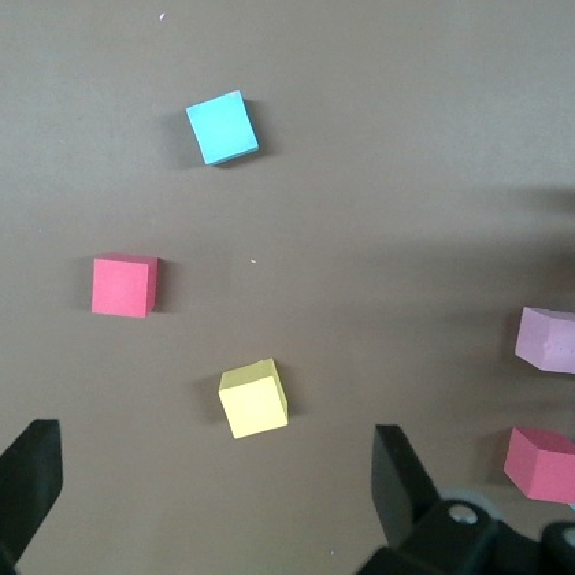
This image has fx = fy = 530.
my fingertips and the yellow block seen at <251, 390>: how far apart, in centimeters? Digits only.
42.7
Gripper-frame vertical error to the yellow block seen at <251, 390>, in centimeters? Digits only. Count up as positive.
-12.6
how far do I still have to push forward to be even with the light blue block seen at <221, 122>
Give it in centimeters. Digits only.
40.0
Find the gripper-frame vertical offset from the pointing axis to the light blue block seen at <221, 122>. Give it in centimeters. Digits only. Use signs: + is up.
+16.2
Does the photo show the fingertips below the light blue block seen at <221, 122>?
yes
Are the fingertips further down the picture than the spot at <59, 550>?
no
